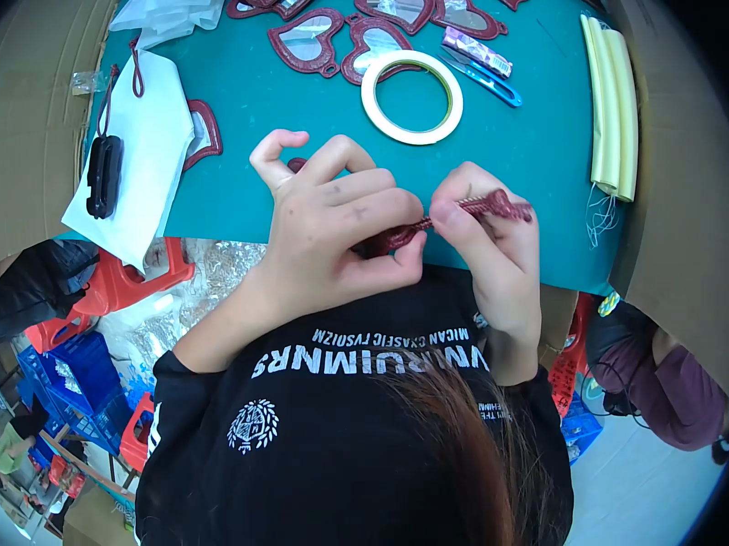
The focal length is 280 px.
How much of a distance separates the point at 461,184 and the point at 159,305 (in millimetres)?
1386

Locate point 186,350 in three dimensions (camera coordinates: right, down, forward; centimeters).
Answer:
(-17.5, 7.5, 22.8)

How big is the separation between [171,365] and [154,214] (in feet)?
0.602

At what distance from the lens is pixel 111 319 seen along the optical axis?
106.5cm

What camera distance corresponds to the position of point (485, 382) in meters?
0.190

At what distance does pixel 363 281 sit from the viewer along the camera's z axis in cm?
15.5

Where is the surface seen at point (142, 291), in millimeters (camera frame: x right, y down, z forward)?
(-761, 55, 743)

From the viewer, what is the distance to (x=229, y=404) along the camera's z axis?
0.647 ft

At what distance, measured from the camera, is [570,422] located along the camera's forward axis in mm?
1106

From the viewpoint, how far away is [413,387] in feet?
0.557

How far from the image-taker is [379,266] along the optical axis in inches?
6.09

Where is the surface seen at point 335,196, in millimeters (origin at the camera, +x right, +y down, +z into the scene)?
(-14, -37, 131)

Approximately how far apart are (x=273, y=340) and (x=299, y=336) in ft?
0.088

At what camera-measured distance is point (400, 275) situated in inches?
6.01

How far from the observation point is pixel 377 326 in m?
0.246
